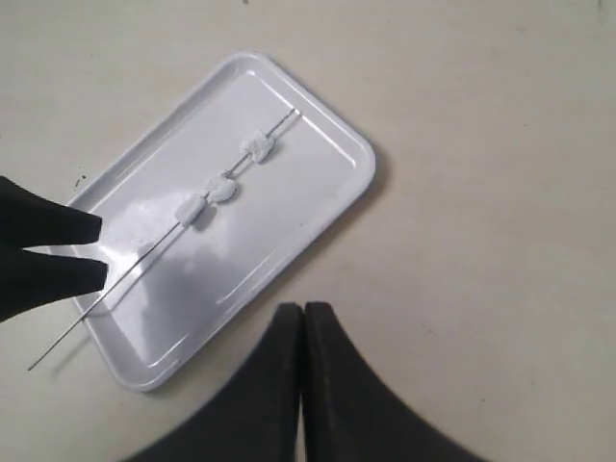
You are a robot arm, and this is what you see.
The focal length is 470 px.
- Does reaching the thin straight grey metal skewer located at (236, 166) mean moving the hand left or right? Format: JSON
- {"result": "left"}
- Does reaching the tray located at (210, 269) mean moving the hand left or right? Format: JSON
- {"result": "left"}
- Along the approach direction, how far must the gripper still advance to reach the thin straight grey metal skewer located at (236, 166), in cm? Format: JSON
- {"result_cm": 28.1}
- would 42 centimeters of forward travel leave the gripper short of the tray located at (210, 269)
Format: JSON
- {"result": false}
